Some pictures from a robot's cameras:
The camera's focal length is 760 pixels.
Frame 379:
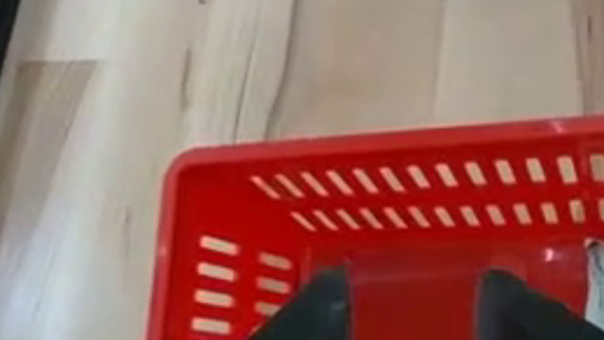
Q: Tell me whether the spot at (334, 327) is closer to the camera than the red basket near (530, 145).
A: yes
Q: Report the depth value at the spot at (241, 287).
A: Approximately 0.206 meters.
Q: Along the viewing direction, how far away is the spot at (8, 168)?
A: The depth is 0.293 meters.
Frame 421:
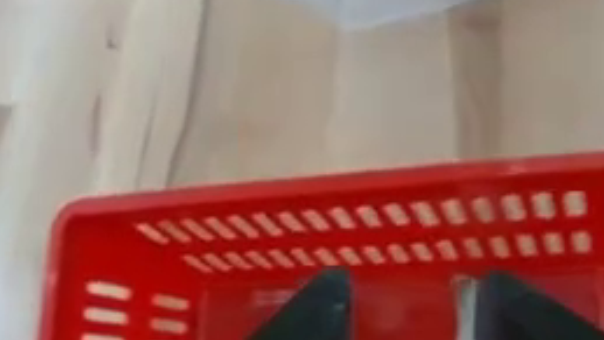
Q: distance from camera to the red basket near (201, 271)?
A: Maybe 0.224 meters.
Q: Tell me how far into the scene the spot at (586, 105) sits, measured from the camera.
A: Roughly 0.213 meters from the viewpoint.
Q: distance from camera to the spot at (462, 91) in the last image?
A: Roughly 0.230 meters.
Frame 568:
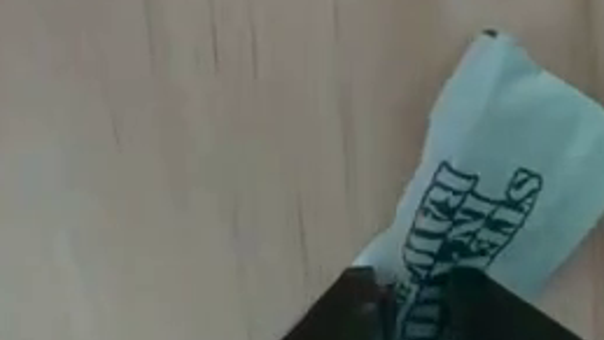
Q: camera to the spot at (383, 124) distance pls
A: The depth is 0.107 meters.
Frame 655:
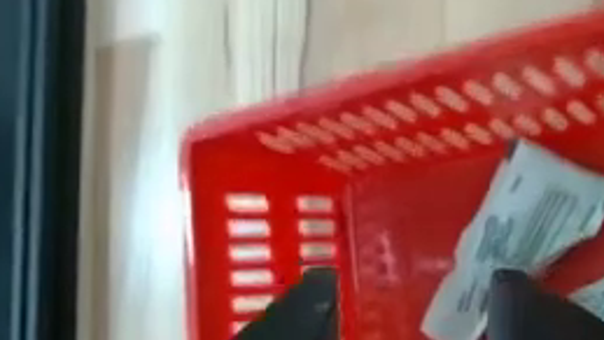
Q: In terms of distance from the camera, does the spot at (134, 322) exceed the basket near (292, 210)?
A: yes
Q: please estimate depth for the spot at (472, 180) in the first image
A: I'd say 0.179 meters.
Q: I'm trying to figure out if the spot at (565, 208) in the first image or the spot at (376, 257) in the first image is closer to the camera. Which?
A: The spot at (565, 208) in the first image, by the look of it.
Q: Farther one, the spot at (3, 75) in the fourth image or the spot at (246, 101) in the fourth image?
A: The spot at (3, 75) in the fourth image is further away.
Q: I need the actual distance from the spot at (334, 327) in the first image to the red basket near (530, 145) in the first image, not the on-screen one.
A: Just about 0.092 meters.
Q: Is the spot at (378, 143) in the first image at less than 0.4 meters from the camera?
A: yes
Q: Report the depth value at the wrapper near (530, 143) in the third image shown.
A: 0.103 meters.
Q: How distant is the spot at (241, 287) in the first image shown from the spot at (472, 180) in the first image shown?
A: Best guess: 0.069 meters.
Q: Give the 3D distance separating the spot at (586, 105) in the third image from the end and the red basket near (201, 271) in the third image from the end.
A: Straight line: 0.122 meters.
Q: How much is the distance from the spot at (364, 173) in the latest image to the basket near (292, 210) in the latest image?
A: It comes to 0.024 meters.
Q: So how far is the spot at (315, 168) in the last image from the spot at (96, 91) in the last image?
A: About 0.147 meters apart.
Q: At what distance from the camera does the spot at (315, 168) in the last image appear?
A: Estimated at 0.219 meters.
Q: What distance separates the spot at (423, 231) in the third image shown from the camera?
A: Depth: 0.105 meters.
